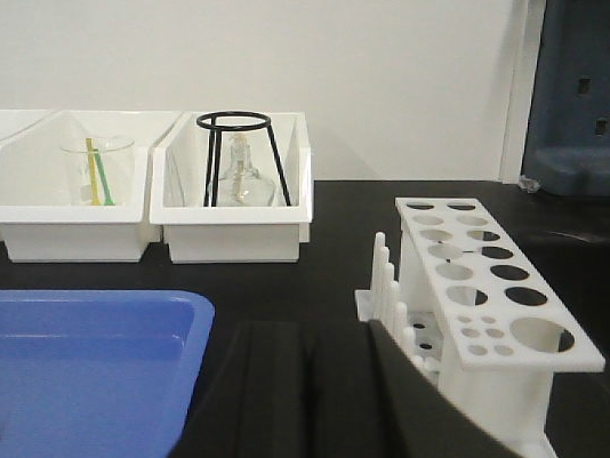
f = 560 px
- the blue tray seen at column 57, row 390 depth: 40 cm
- the rack seen at column 491, row 298 observed depth: 32 cm
- the surface at column 488, row 415 distance from viewpoint: 33 cm
- range to the surface at column 356, row 50: 76 cm
- the rack seen at column 491, row 298 / the blue tray seen at column 57, row 390 distance: 30 cm
